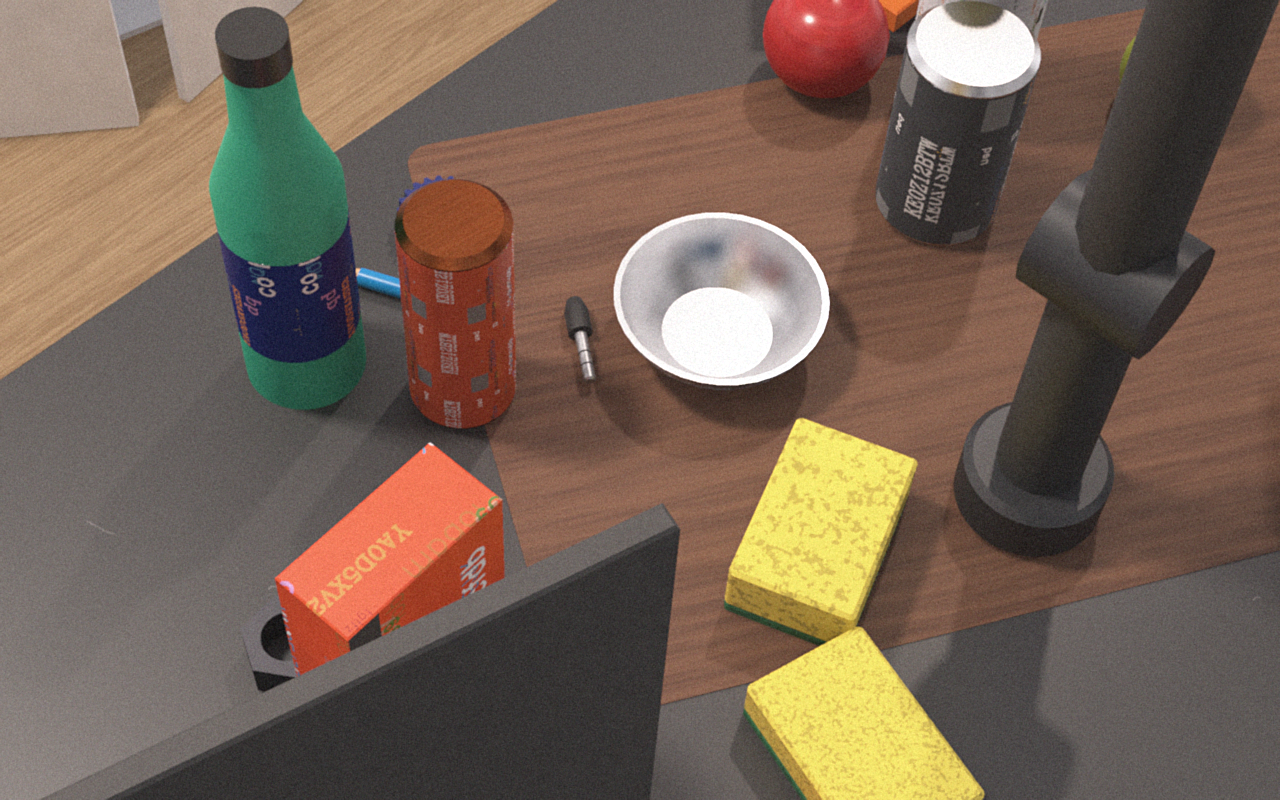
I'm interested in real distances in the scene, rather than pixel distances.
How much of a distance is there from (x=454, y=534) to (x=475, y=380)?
8.32 inches

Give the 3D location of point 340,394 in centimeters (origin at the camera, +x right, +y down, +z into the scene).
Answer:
(-14.9, -0.3, 99.2)

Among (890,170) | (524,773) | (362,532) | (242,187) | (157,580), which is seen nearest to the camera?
(524,773)

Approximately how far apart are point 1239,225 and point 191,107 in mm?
1441

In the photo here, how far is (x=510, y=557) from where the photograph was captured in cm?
94.8

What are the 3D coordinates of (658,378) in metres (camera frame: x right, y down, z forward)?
(0.009, -0.011, 1.009)

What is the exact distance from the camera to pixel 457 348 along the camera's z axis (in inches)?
36.48

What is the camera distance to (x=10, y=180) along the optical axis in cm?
216.9

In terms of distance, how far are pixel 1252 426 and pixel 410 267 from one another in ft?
1.424

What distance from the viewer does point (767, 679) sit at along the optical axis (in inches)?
34.91

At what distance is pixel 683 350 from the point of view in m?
1.015

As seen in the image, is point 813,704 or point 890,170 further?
point 890,170

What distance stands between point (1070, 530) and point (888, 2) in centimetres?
36.1

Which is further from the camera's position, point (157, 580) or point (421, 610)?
point (157, 580)

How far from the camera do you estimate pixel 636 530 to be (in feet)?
1.482

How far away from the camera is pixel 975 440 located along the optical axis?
3.129 feet

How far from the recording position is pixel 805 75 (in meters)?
1.086

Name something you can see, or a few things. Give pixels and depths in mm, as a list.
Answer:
- bottle [283, 224]: 875 mm
- can [955, 121]: 982 mm
